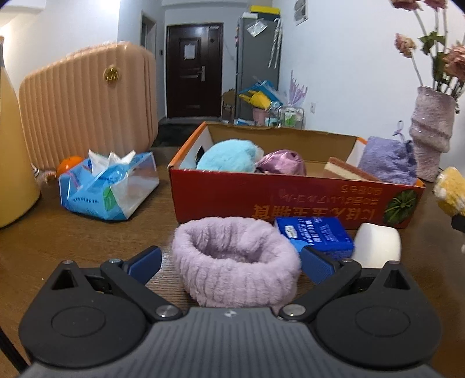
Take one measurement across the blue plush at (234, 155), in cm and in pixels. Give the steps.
Real span ≈ 7.2 cm
Edge pixels: (204, 154), (262, 156)
Span in pixels = √((262 - 204)² + (156 - 154)²) = 58 px
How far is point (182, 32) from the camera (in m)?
3.449
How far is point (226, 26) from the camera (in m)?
3.426
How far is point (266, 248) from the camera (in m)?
0.157
